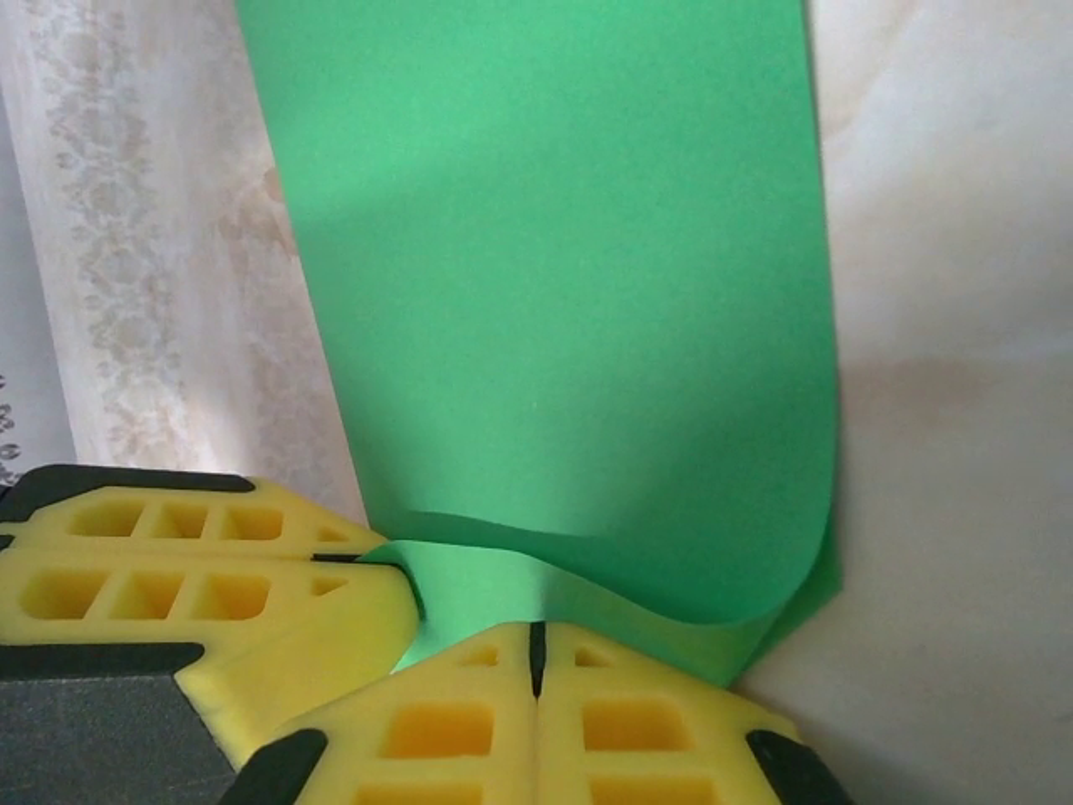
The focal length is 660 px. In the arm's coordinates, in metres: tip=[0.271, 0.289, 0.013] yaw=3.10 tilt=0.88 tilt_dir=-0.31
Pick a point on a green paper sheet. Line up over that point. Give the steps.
Green paper sheet: at (557, 202)
Spot straight below the gripper: (561, 648)
Gap right in the picture: about -0.001 m
Gap up in the picture: about 0.062 m
Picture right, in the arm's axes = (cos(yaw), sin(yaw)) = (cos(3.10), sin(3.10)) = (-0.999, 0.042)
Picture up, in the arm's axes = (-sin(yaw), cos(yaw)) = (-0.042, -0.999)
Move = gap right * picture right + gap up * picture up = -0.001 * (-0.999, 0.042) + 0.062 * (-0.042, -0.999) = (-0.002, -0.062) m
New position = tip + move = (0.271, 0.289) + (-0.002, -0.062) = (0.269, 0.227) m
Length of the move = sqrt((-0.002)^2 + (-0.062)^2) = 0.062 m
Lined up before moving (within 0.02 m)? 0.062 >= 0.02, so no
